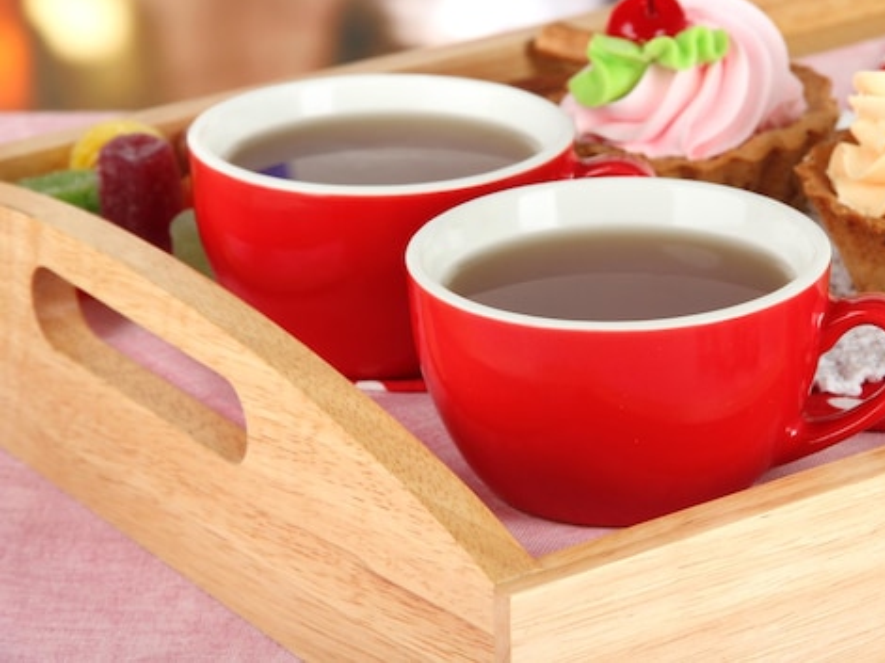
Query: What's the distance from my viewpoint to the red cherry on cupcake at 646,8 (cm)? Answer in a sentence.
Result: The depth of the red cherry on cupcake at 646,8 is 82.5cm.
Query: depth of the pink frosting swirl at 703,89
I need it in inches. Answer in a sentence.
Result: From the viewpoint of this photo, the pink frosting swirl at 703,89 is 32.8in away.
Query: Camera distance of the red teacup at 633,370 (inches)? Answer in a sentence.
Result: Along the camera's viewing axis, the red teacup at 633,370 is 25.5in out.
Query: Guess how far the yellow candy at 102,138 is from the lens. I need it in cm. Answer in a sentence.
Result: Measured from the camera, the yellow candy at 102,138 is 82.7cm away.
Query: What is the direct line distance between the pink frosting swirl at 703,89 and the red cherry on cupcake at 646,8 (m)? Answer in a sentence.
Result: As the crow flies, the pink frosting swirl at 703,89 to the red cherry on cupcake at 646,8 is 0.028m.
